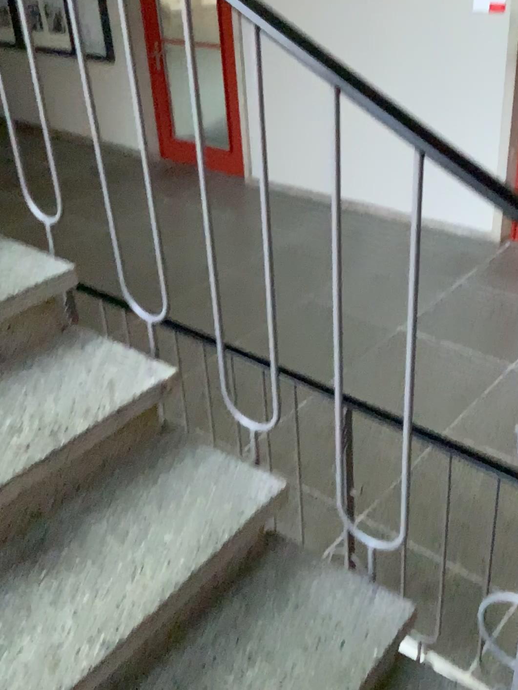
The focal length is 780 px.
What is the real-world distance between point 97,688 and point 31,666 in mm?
114

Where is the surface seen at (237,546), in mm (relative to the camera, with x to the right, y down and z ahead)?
(-42, 384, 1520)

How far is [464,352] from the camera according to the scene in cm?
428

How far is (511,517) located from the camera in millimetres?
3177

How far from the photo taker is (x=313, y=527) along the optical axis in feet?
9.66

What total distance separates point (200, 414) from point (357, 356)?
115cm

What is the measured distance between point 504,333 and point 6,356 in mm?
3346

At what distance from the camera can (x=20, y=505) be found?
1.46 meters

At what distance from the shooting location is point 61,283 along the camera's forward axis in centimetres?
174

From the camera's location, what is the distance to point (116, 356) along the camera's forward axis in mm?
1737

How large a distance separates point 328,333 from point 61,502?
635mm

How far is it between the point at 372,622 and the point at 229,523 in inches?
12.5

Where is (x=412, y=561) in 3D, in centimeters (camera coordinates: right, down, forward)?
(57, 80, 292)

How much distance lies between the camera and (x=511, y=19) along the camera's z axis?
4.57 m

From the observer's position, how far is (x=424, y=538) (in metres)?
3.08

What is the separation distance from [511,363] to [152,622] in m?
3.21

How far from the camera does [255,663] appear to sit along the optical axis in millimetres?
1409

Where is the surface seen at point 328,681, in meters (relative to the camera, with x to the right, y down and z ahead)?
(0.12, 0.58, 1.38)
